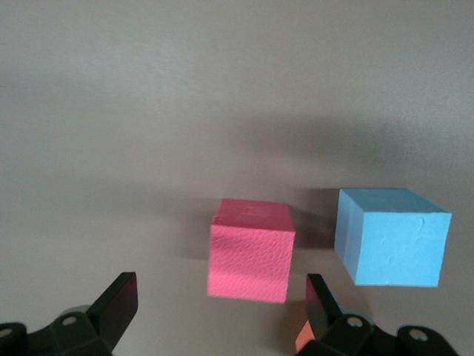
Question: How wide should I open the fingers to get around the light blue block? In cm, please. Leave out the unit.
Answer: 8.5

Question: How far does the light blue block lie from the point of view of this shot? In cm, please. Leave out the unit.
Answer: 20.5

